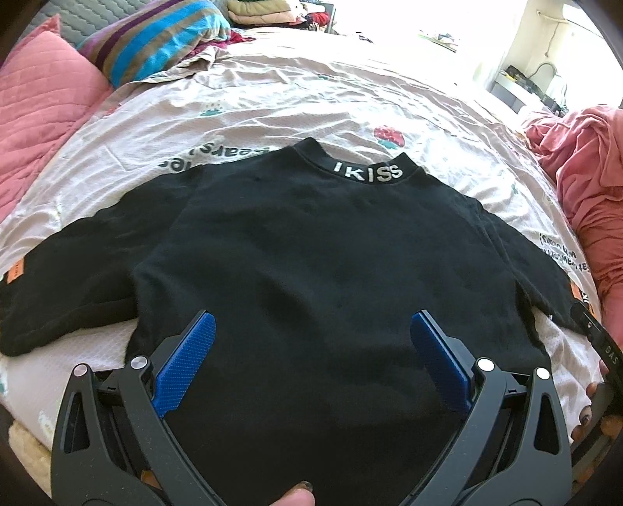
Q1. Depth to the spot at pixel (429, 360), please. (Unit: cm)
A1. 8.6

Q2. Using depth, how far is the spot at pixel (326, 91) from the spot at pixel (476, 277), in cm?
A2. 42.5

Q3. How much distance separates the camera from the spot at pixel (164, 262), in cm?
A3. 16.1

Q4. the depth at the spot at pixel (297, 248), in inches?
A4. 8.0

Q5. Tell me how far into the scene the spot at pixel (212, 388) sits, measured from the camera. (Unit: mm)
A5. 119

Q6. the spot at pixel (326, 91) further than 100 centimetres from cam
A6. No.

